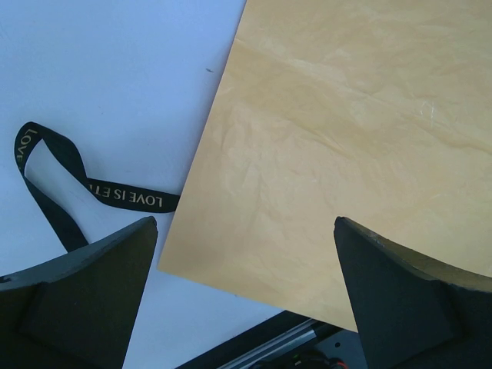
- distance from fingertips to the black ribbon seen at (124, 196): 0.196 m
